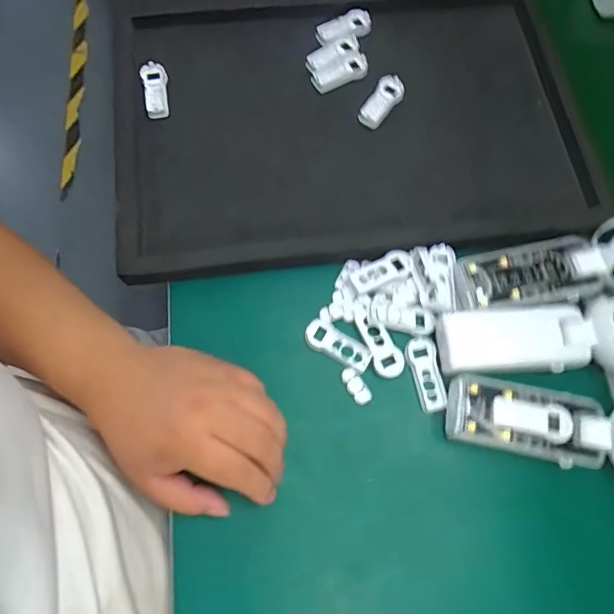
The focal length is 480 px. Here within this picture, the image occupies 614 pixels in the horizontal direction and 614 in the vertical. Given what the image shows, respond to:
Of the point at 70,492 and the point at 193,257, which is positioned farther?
the point at 193,257

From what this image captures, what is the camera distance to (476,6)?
0.48m

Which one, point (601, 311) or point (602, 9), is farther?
point (602, 9)

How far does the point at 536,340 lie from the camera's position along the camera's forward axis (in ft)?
1.22

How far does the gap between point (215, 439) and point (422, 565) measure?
0.18 m

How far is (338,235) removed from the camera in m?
0.39

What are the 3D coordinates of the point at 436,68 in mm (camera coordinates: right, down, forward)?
(122, -227, 459)

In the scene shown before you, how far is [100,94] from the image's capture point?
1307 mm

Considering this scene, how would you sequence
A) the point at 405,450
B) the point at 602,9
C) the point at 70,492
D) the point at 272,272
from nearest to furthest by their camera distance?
the point at 70,492, the point at 405,450, the point at 272,272, the point at 602,9

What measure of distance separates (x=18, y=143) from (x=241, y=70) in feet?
4.35

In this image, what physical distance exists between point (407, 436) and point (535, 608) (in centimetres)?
13.5

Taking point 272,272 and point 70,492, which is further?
point 272,272

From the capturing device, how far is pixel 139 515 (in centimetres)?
35.8

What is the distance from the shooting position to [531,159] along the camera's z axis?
44.0cm

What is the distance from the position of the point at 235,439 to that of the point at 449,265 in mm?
227

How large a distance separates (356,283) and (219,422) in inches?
6.19

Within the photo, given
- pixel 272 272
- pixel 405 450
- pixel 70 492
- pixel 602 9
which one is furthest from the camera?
pixel 602 9

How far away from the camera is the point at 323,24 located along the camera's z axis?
0.47 m

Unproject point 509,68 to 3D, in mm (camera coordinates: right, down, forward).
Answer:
(188, -222, 454)

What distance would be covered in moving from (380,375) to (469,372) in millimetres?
67

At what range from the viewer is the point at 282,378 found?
0.39 m

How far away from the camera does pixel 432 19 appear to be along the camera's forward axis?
47.7 cm

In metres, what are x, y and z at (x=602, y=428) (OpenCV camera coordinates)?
(0.213, 0.087, 0.362)
